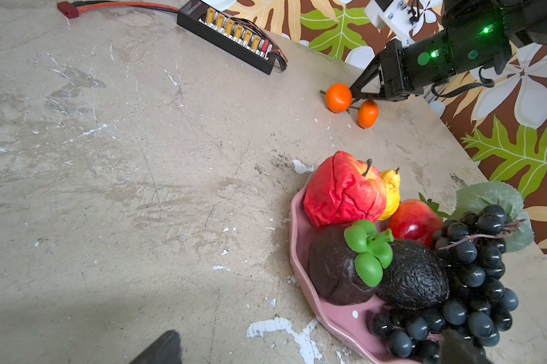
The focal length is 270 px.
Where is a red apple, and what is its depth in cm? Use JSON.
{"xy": [345, 197], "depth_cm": 22.5}
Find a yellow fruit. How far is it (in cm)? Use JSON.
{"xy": [395, 196], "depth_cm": 28.3}
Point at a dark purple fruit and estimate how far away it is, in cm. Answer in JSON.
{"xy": [400, 342], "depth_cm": 21.1}
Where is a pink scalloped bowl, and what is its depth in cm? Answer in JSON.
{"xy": [345, 319], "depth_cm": 22.2}
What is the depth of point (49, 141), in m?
0.195
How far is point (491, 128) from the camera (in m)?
0.709
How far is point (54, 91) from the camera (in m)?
0.219
